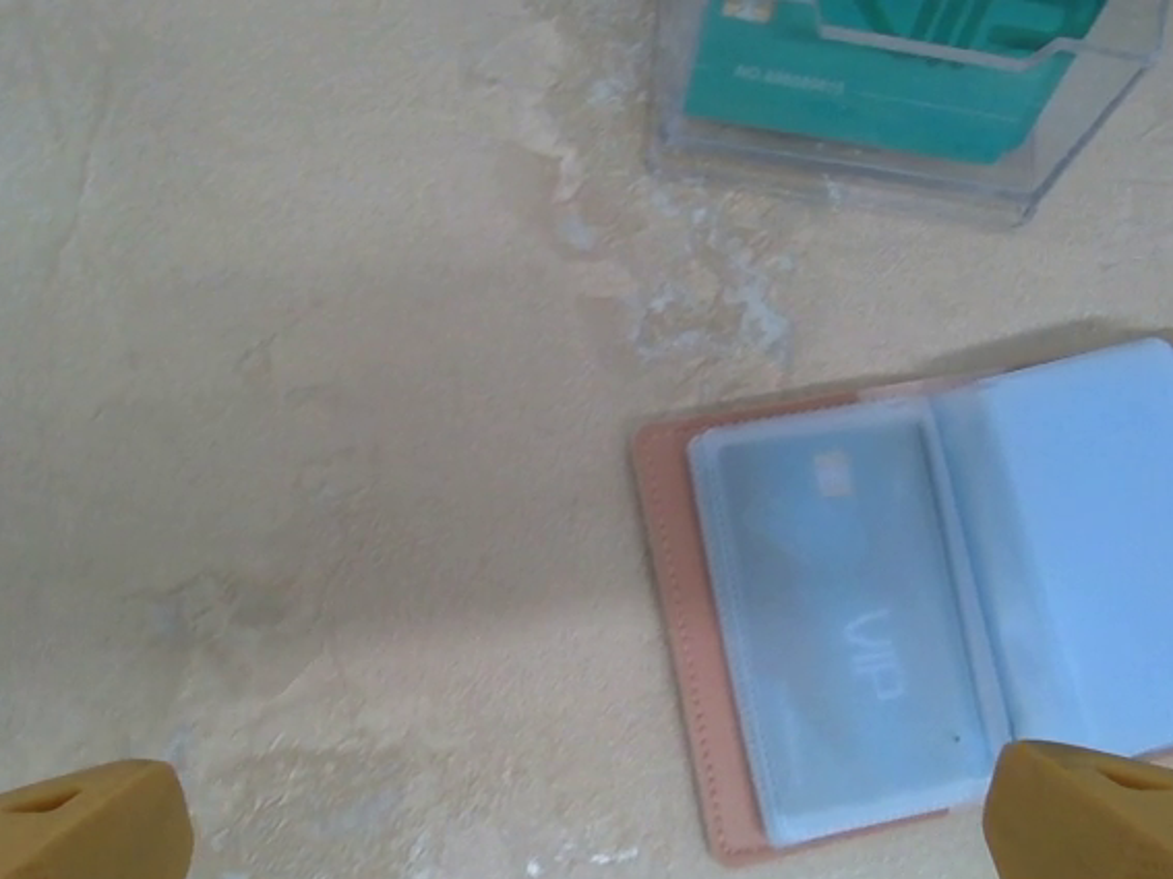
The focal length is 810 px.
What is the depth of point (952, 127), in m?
0.200
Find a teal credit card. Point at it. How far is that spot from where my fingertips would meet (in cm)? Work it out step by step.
Where the fingertips would meet: at (577, 785), depth ≈ 9.4 cm
Teal credit card: at (770, 73), depth ≈ 18.9 cm
Ahead = object depth - fingertip depth = 18.9 - 9.4 = 9.5 cm
Right of the fingertips ≈ 4.6 cm
Down from the fingertips ≈ -13.3 cm
Straight-line distance = √(ahead² + right² + down²) = √(9.5² + 4.6² + (-13.3)²) = 17.0 cm
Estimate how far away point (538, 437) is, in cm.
19.5
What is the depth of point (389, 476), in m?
0.190
